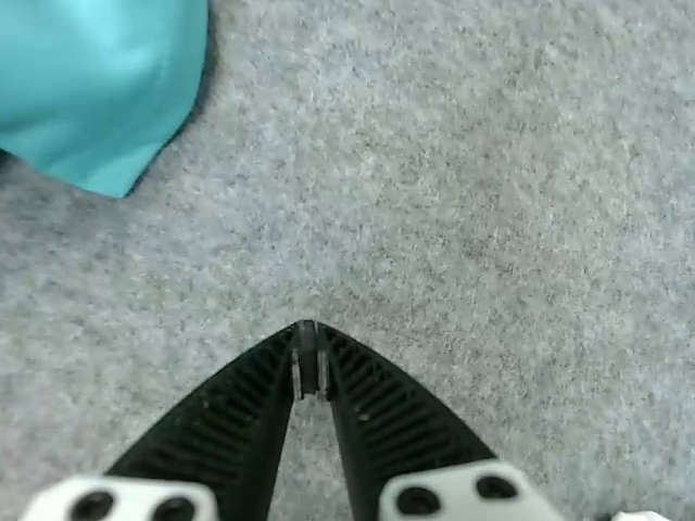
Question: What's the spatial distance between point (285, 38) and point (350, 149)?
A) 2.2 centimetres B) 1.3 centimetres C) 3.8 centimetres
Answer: C) 3.8 centimetres

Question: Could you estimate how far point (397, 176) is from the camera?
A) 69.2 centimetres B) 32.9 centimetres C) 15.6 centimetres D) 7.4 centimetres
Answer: C) 15.6 centimetres

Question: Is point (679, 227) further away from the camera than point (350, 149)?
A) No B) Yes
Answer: B) Yes

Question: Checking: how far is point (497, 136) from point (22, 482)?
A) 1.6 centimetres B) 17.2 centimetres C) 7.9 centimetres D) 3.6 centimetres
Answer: B) 17.2 centimetres

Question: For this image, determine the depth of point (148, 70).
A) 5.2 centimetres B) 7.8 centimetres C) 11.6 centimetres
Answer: C) 11.6 centimetres

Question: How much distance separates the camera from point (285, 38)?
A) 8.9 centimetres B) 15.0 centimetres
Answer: B) 15.0 centimetres

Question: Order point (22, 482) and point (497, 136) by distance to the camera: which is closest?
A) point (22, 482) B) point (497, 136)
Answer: A) point (22, 482)

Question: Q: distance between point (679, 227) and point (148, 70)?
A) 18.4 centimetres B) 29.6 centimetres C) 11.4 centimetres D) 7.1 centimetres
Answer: A) 18.4 centimetres

